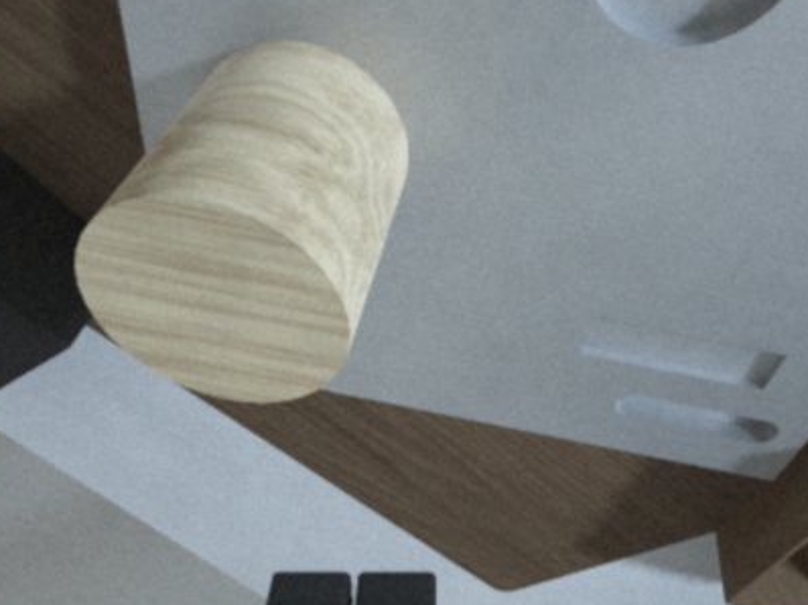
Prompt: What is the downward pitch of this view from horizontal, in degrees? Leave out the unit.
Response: 46

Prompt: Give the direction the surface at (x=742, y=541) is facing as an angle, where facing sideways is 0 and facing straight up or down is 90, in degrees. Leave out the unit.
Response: 0

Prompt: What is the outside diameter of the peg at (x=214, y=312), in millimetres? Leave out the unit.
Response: 55

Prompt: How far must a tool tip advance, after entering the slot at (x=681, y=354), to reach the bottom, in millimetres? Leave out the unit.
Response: 4

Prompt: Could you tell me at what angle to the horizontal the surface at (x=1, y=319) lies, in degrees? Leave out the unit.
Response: 0

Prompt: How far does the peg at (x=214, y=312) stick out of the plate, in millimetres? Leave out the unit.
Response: 64

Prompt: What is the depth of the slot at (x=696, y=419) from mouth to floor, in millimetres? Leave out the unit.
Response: 7

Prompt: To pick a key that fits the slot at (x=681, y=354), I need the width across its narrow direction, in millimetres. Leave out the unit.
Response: 16

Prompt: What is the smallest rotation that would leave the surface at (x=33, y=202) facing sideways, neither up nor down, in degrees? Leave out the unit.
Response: 0

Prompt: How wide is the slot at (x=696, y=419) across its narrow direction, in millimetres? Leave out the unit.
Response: 12

